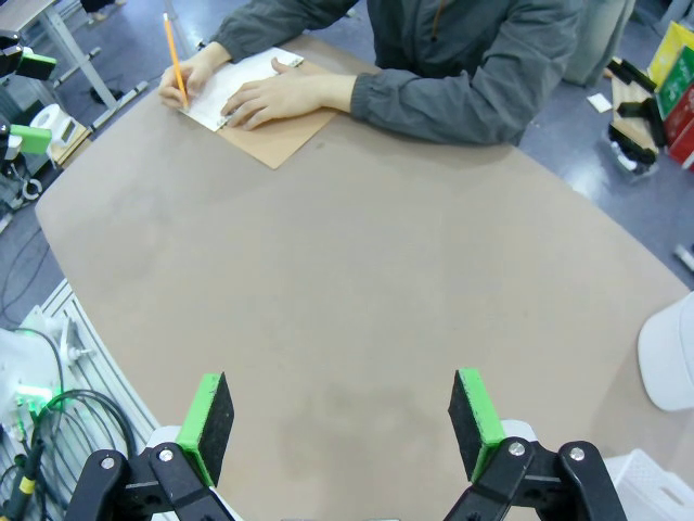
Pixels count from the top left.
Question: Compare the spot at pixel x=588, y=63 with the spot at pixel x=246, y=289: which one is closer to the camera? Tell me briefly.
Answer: The spot at pixel x=246, y=289 is the nearer one.

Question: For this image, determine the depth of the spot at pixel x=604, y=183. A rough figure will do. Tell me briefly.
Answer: Approximately 1503 mm.

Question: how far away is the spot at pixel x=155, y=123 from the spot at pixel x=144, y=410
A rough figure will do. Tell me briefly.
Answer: I get 485 mm.

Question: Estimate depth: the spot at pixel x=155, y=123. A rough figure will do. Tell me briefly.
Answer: Its depth is about 597 mm.

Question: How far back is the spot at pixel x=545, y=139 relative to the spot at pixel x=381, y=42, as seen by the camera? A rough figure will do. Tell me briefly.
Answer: Approximately 941 mm.

